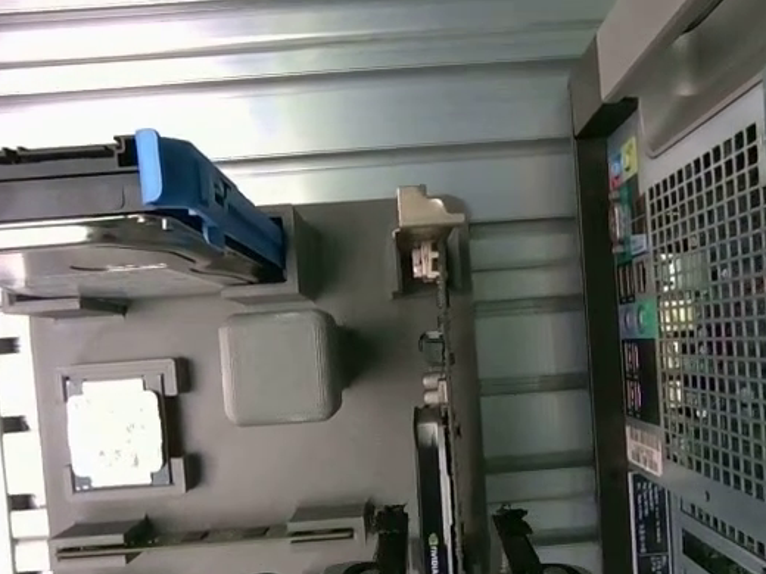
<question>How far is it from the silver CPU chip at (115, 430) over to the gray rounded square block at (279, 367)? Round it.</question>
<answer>0.17 m</answer>
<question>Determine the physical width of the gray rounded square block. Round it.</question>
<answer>0.03 m</answer>
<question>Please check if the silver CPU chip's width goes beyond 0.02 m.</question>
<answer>Yep</answer>
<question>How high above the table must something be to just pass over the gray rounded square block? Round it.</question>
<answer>0.15 m</answer>
